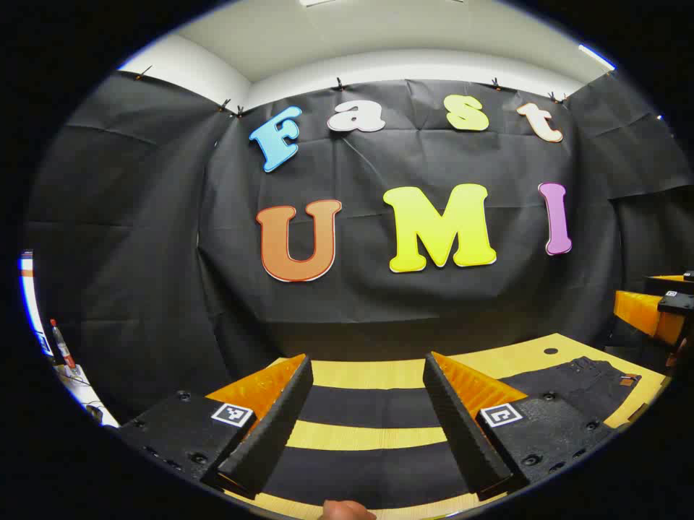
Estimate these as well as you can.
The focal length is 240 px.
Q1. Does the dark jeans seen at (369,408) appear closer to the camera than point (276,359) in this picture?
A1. Yes

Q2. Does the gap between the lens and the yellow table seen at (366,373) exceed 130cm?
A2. No

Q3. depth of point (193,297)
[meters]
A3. 0.744m

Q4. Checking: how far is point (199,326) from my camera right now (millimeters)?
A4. 725mm

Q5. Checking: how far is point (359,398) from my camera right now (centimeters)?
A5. 46.1cm

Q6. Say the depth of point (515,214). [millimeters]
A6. 605mm

